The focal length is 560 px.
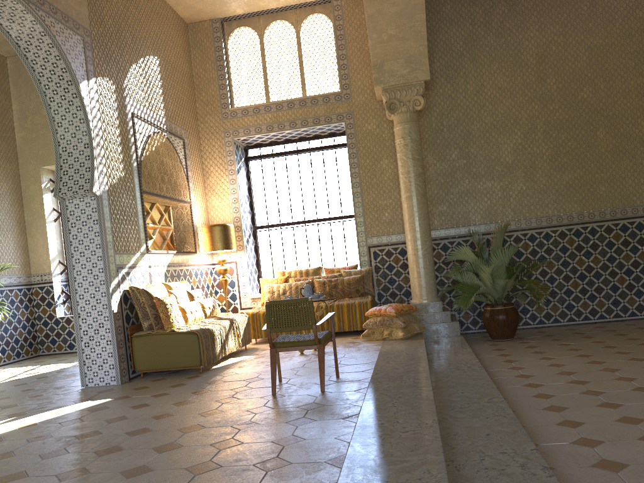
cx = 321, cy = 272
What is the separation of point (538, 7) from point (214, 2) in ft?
24.4

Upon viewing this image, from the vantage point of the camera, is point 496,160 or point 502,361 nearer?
point 502,361

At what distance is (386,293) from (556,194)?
4486 mm

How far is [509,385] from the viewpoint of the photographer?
7846mm

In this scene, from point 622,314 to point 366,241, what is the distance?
6000 mm

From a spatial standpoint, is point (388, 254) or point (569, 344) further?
point (388, 254)

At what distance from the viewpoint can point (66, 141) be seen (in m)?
9.09

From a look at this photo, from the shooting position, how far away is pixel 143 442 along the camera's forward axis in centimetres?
563

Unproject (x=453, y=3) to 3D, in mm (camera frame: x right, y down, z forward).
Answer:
(3045, -6249, 12930)

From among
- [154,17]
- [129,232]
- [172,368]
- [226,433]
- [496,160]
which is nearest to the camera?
[226,433]

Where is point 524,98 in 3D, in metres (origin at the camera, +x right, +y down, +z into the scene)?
(4.63, -3.98, 12.74)

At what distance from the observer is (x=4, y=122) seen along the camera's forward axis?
14403 mm

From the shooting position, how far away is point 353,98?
526 inches

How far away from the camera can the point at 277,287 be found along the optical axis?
13016 mm

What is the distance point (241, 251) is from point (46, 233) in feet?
17.6

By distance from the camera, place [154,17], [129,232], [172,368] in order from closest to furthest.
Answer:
[172,368] < [129,232] < [154,17]

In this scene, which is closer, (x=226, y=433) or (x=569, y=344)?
(x=226, y=433)

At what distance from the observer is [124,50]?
10.5m

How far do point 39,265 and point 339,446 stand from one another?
41.4 feet

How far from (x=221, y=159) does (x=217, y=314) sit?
4.34m

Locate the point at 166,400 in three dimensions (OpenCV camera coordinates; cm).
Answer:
(-210, 173, 750)

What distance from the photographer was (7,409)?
8060 millimetres

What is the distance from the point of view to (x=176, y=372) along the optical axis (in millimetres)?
9748
